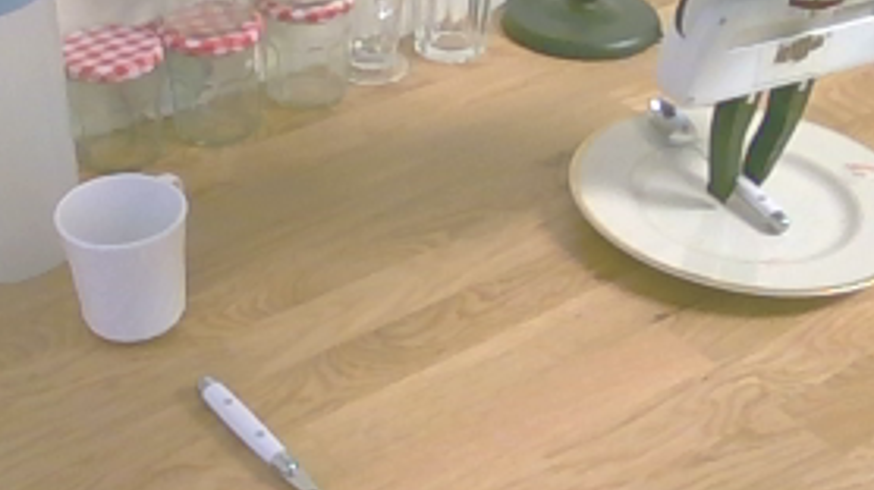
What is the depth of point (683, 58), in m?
0.79
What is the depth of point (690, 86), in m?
0.80
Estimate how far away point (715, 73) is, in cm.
80.2
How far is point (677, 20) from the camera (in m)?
0.78
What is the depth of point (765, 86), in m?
0.83
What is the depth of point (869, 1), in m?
0.84
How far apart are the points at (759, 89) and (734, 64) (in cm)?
4.1
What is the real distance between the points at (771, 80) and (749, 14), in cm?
6.7
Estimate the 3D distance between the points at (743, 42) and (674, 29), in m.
0.05
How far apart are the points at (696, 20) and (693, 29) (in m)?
0.006
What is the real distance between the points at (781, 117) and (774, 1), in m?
0.11
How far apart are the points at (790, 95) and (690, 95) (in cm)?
10.9
